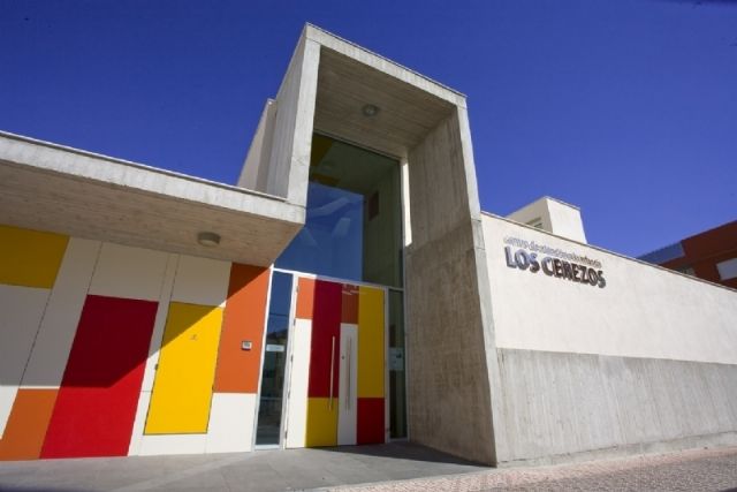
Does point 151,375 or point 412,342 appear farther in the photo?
point 412,342

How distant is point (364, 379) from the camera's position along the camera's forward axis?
7.88 m

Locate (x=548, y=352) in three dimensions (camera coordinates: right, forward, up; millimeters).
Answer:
(3587, 7254, -2108)

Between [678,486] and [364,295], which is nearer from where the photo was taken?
[678,486]

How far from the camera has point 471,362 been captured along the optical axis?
261 inches

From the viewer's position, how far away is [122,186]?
4.86 meters

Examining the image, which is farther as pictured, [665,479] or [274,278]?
[274,278]

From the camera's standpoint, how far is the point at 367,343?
820cm

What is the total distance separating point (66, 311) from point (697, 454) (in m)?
12.6

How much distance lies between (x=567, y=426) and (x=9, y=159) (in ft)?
31.0

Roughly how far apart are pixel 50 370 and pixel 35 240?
2.16 metres

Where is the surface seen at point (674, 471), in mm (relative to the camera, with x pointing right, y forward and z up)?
(4794, 5715, -3539)

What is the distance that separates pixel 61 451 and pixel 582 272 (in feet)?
35.3

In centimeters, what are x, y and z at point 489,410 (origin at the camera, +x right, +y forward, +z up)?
(200, 600, -271)

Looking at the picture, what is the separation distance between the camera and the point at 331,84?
336 inches

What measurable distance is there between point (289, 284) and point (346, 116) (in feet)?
15.2

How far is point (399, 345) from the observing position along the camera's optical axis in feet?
28.2

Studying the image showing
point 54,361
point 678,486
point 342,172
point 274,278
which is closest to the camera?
point 678,486

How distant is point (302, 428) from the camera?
7.00 m

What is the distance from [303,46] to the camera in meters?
7.48

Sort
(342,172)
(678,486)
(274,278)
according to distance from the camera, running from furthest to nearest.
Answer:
(342,172) > (274,278) > (678,486)

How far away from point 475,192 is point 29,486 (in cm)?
806

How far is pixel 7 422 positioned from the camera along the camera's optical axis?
5.27 m
